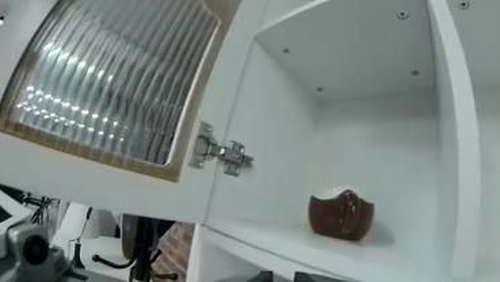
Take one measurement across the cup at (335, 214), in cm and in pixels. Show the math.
Physical size ≈ 9.1 cm
Endpoints: (308, 214), (373, 214)
Apparent size = 373 − 308 = 65 px
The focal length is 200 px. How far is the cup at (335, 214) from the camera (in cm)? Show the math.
Distance from the camera = focal length × physical size ÷ apparent size = 200 × 9.1 ÷ 65 = 28.0 cm
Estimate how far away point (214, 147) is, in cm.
26.8
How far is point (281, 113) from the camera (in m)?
0.38
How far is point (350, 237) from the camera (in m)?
0.26
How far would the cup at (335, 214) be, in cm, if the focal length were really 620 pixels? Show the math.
Distance from the camera = focal length × physical size ÷ apparent size = 620 × 9.1 ÷ 65 = 86.8 cm
